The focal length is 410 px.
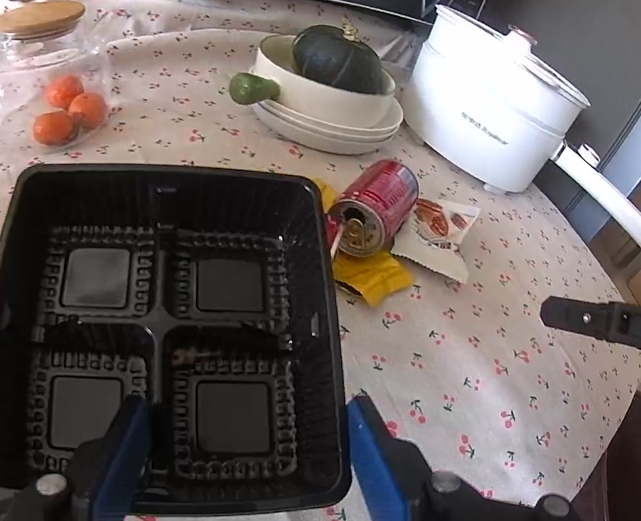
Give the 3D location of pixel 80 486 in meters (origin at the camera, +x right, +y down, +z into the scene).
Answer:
(-0.048, 0.046, 0.063)

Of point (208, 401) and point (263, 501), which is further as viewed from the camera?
point (208, 401)

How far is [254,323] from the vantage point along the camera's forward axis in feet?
0.473

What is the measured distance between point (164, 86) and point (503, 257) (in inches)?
16.49

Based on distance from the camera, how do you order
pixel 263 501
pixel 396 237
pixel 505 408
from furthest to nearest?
pixel 396 237 > pixel 505 408 > pixel 263 501

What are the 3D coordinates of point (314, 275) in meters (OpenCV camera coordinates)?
(-0.002, 0.005, 0.139)

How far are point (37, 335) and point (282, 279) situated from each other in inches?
3.75

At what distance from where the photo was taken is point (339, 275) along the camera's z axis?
0.998 ft

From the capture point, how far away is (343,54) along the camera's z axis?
1.204 feet

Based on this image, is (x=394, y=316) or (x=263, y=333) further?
(x=394, y=316)

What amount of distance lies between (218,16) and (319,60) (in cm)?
16.7

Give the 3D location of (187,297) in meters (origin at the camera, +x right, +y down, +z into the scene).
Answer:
(-0.048, 0.013, 0.140)

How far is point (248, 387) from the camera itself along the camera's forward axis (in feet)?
0.445

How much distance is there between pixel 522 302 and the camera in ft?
1.190

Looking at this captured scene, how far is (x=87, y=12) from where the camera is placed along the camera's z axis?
0.348 meters

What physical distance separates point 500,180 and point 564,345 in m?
0.224

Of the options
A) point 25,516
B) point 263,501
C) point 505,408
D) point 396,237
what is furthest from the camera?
point 396,237

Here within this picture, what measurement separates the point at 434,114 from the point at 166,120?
311 mm

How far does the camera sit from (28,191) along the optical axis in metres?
0.115

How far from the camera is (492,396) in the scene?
0.910 feet

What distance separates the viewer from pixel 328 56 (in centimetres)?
36.8

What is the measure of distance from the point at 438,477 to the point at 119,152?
0.353 metres

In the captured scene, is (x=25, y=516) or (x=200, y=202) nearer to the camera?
(x=25, y=516)
